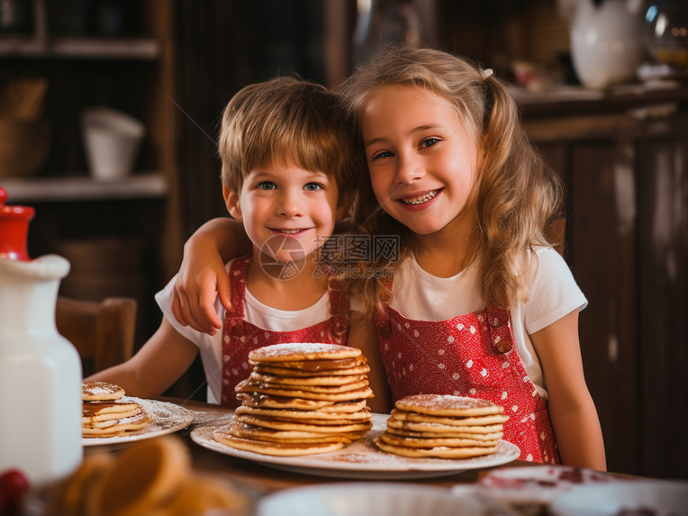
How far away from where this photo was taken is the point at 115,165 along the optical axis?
316 centimetres

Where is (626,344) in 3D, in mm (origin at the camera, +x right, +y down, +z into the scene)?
(800, 245, 2284)

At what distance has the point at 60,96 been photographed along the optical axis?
3327 mm

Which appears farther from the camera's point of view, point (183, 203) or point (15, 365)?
point (183, 203)

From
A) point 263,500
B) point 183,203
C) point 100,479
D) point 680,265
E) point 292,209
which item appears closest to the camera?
point 100,479

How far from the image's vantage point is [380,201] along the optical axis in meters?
1.35

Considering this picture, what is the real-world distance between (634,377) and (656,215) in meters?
0.46

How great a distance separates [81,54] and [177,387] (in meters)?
1.38

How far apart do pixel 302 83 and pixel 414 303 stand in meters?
0.46

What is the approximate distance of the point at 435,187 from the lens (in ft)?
4.28

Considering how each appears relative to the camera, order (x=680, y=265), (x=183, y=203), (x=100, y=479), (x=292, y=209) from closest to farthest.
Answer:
(x=100, y=479) < (x=292, y=209) < (x=680, y=265) < (x=183, y=203)

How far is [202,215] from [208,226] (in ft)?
6.04

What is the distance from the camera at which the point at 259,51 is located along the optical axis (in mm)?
3449

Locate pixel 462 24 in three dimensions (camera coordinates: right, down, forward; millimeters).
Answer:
(470, -926, 3189)

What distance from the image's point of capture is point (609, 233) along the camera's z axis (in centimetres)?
230

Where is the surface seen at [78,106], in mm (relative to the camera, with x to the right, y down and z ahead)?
(-1122, -640, 3367)

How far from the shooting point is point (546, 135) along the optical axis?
8.01 ft

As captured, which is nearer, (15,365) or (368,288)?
(15,365)

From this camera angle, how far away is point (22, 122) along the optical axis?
2.88 metres

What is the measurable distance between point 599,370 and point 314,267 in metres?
1.19

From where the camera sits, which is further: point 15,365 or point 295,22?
point 295,22

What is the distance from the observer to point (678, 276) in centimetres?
216

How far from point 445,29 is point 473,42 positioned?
0.40 ft
